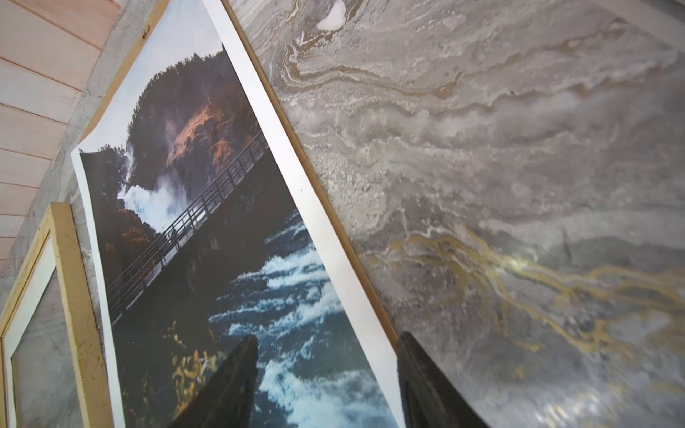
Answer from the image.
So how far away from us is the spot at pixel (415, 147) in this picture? 12.7 centimeters
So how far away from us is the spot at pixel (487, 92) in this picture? 11.4 centimeters
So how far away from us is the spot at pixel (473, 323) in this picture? 10.9 centimeters
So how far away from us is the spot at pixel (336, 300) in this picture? 13.9 centimeters
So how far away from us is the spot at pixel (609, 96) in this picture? 9.4 centimeters
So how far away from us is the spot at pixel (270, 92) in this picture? 18.0 centimeters
